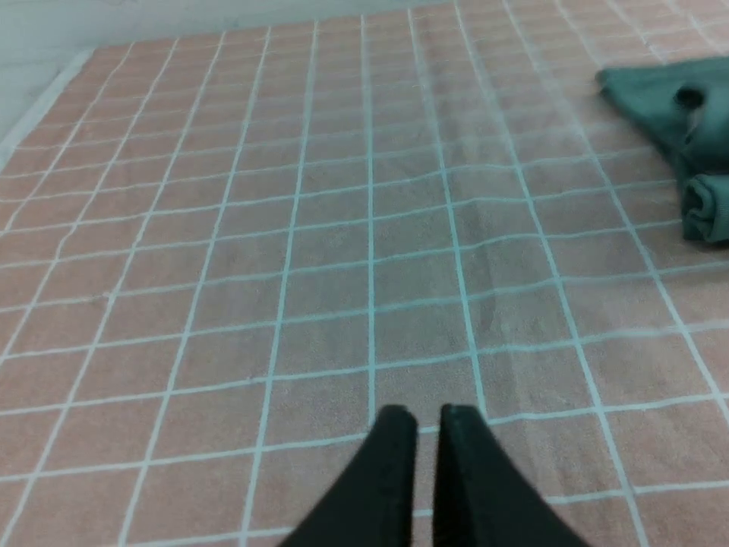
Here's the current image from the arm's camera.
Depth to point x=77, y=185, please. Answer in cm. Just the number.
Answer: 50.1
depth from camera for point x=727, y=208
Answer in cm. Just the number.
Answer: 31.4
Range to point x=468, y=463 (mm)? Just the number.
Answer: 91
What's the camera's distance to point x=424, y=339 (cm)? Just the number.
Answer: 32.7
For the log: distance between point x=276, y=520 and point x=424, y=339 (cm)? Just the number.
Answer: 10.7
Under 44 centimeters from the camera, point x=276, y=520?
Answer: yep
